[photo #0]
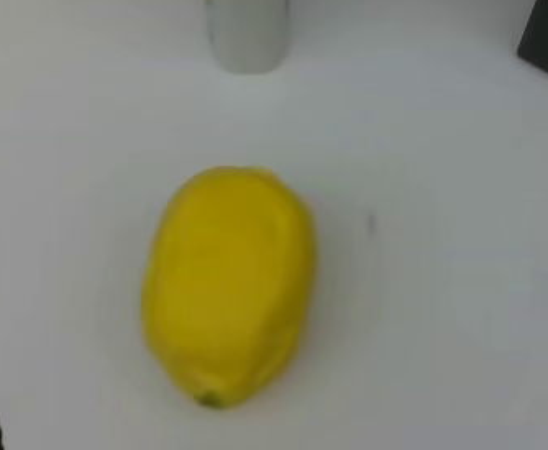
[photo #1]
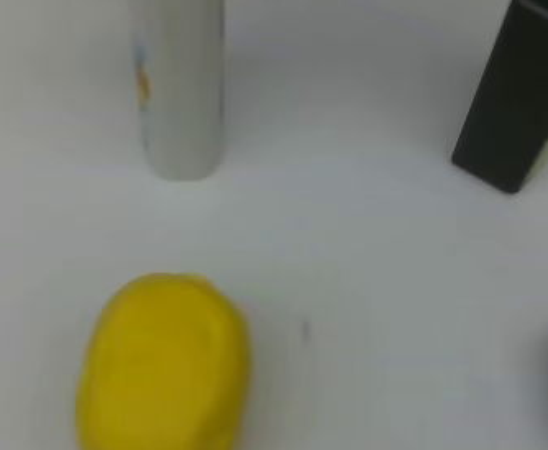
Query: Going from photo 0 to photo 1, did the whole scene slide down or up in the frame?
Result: down
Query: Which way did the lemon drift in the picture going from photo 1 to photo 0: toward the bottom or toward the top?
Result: toward the top
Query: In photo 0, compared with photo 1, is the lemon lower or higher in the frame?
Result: higher
